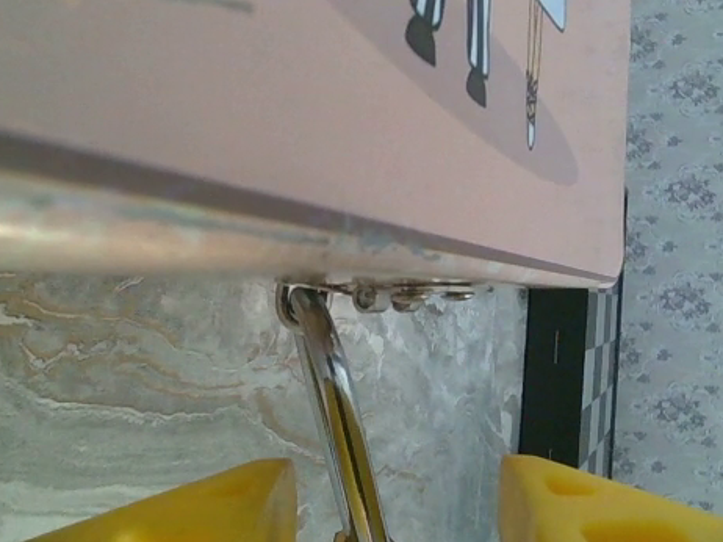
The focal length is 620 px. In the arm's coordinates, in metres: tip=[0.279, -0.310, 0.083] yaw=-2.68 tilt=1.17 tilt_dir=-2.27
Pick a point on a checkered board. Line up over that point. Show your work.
Checkered board: pixel (600, 328)
Spot straight below the gripper: (87, 424)
Gap right in the picture ≈ 0.398 m
Gap up in the picture ≈ -0.045 m (as if seen from straight overhead; perspective puts the point's pixel above the landing spot)
Picture right, in the arm's axes = (cos(yaw), sin(yaw)) = (cos(-2.68), sin(-2.68)) = (-0.895, -0.445)
Picture up, in the arm's axes = (-sin(yaw), cos(yaw)) = (0.445, -0.895)
Move = gap right * picture right + gap up * picture up = 0.398 * (-0.895, -0.445) + (-0.045) * (0.445, -0.895) = (-0.376, -0.137) m
New position = tip + move = (0.279, -0.310) + (-0.376, -0.137) = (-0.097, -0.447) m
Distance to move = sqrt((-0.376)^2 + (-0.137)^2) = 0.400 m
Already lined up (within 0.02 m)? 0.400 >= 0.02, so no
